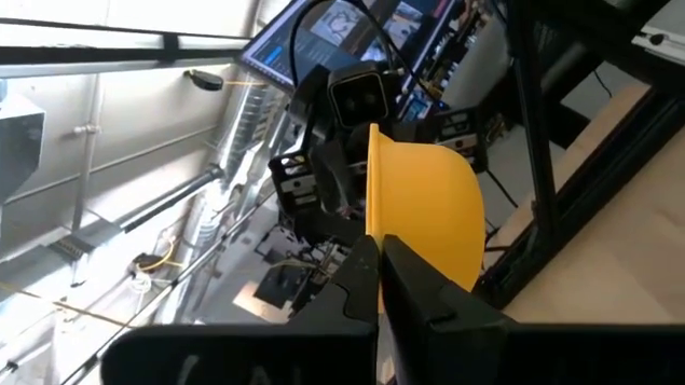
Question: Give the depth of the spot at (137, 163) relative to the camera. Tell me briefly.
Answer: Maybe 3.73m.

Question: what depth is the spot at (256, 173) at
Tell me briefly.
Answer: I'd say 5.28m.

Question: Of the spot at (206, 42) and the spot at (542, 182), is the latter farther from the camera?
Answer: no

Question: Please identify which of the spot at (129, 179) and the spot at (419, 16) is nearest the camera. Tell me briefly.
Answer: The spot at (419, 16) is nearer.

